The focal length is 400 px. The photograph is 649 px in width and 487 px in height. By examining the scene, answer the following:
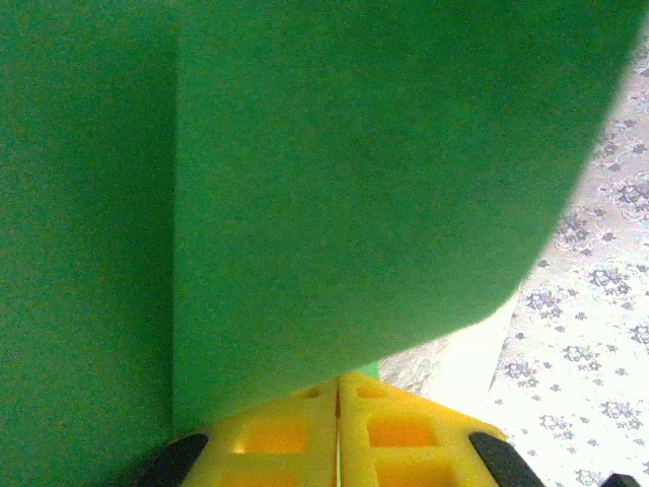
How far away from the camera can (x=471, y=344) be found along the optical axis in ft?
0.970

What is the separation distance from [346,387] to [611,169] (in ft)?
1.908

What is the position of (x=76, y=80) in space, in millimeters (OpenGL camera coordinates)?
(-24, 16, -38)

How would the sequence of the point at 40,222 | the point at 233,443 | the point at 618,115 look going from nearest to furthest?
1. the point at 40,222
2. the point at 233,443
3. the point at 618,115

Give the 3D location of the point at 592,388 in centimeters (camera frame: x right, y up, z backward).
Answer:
(37.4, -20.5, -55.9)

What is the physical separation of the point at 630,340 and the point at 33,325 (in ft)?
2.179

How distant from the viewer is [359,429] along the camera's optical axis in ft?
0.212

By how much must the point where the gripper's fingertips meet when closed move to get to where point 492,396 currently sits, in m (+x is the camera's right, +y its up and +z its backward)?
(0.261, -0.210, -0.544)

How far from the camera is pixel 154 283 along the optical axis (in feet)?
0.168

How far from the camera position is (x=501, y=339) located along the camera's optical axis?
485 mm

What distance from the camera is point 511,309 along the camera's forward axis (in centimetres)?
48.2

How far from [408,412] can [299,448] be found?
2.0cm

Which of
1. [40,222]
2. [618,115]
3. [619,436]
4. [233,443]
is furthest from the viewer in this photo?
[619,436]

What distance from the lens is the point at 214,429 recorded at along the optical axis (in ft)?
0.214

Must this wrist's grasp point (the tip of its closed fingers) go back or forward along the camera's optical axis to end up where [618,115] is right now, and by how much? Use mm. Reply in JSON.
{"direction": "forward", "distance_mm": 410}

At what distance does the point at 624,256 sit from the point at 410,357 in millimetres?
502

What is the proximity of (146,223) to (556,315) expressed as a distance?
2.099 ft

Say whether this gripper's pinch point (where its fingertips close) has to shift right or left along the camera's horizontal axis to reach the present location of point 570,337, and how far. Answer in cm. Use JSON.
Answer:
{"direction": "right", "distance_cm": 34.5}

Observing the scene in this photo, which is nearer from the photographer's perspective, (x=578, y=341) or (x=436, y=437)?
(x=436, y=437)

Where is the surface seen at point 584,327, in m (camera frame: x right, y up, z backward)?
(0.359, -0.117, -0.555)

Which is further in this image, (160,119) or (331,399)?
(331,399)

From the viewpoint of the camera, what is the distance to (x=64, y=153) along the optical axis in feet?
0.128

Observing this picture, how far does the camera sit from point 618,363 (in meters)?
0.539

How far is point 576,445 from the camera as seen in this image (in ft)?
1.899

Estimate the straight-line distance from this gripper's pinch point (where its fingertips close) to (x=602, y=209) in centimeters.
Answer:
57.1

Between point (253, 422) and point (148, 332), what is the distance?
28 mm
